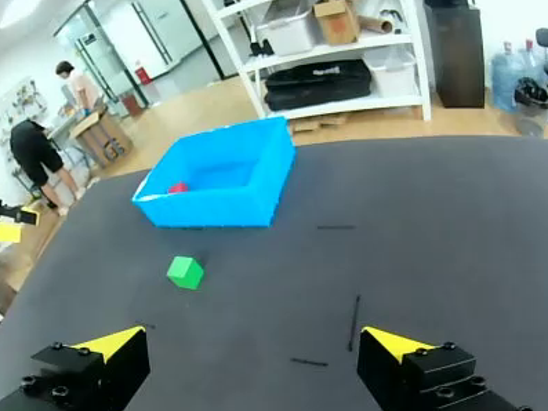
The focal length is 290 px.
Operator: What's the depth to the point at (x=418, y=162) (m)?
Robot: 0.375 m.
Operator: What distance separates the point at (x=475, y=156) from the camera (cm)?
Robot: 34.3 cm.
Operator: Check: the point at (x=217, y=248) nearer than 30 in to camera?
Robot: Yes.
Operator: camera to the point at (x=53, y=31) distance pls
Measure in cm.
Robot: 304.6 cm.
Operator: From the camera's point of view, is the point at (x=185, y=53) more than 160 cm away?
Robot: Yes.
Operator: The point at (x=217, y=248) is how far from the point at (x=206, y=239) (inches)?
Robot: 1.2 in.
